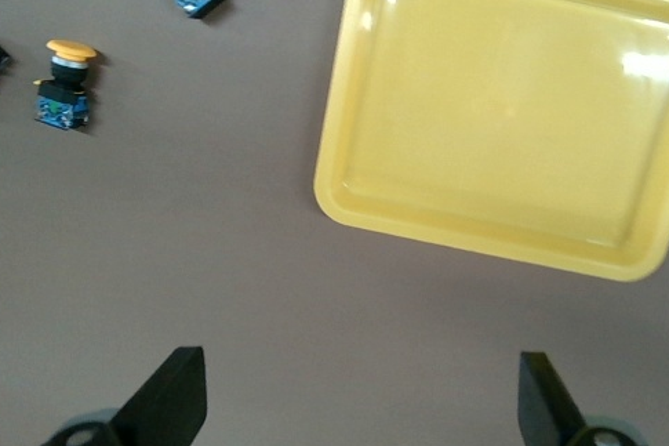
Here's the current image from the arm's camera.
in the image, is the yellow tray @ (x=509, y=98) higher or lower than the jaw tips In the image, the yellow tray @ (x=509, y=98) appears higher than the jaw tips.
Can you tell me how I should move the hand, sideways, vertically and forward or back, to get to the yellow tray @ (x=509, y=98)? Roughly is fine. To get to the yellow tray: 11 cm to the right, 8 cm up and 35 cm forward.
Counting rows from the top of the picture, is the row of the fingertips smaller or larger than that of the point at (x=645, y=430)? The row number is smaller for the fingertips.
